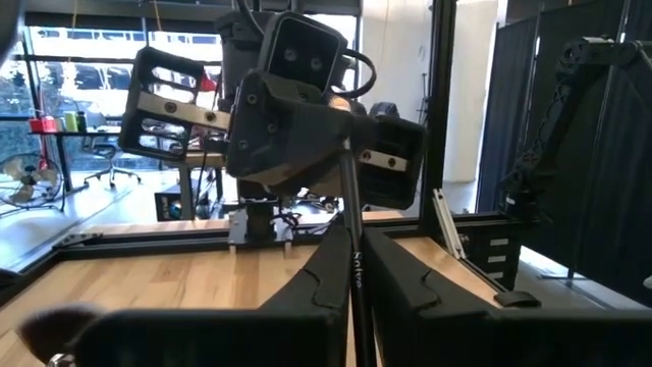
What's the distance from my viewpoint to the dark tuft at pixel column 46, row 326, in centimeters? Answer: Approximately 23.7 centimeters
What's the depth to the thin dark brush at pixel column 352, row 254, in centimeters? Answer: Approximately 8.9 centimeters
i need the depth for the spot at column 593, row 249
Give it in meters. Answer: Approximately 2.077 meters
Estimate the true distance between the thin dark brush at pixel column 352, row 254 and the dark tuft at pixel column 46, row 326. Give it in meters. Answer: Approximately 0.270 meters
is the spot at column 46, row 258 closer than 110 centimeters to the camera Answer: Yes
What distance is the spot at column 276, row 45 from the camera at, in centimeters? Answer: Approximately 20.5 centimeters
